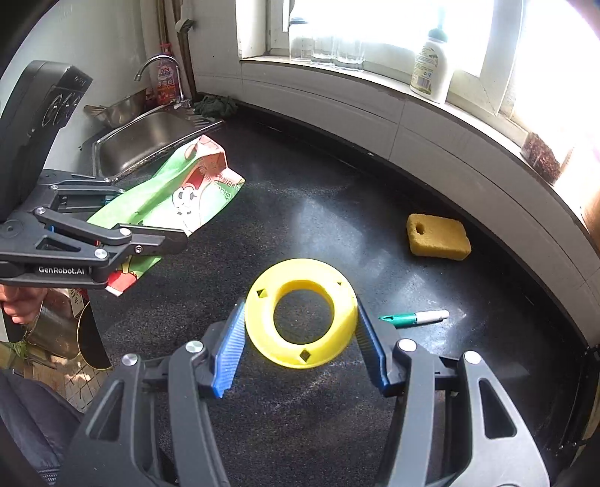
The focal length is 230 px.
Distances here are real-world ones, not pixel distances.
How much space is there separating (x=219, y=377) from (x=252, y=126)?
1.952 ft

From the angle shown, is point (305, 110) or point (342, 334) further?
point (305, 110)

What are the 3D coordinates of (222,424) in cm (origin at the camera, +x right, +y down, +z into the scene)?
(-8.2, 18.5, 17.2)

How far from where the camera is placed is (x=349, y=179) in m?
0.40

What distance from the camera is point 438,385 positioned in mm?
61

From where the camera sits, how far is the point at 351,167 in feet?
1.40

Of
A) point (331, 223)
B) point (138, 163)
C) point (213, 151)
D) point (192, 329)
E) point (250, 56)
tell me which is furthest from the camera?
point (250, 56)

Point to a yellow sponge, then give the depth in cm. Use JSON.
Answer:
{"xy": [437, 235], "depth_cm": 29.2}

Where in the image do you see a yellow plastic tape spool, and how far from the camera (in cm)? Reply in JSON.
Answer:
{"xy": [300, 311], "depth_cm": 25.5}

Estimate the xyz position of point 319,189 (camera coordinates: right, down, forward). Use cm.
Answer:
(3.0, -9.4, 38.0)

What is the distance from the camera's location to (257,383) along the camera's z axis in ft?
0.67

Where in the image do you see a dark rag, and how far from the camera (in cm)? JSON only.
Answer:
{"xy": [215, 104], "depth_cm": 54.6}

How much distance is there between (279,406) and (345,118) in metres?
0.46

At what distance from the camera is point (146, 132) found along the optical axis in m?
0.71

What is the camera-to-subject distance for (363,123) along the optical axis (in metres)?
0.36

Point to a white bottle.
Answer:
(431,67)

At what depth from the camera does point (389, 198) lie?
376mm

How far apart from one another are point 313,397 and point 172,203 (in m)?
0.22

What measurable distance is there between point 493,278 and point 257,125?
2.058 ft

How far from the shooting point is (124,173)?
1.340 feet

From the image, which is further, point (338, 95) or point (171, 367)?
point (338, 95)

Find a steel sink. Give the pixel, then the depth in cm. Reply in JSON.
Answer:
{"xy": [150, 142], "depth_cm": 75.4}
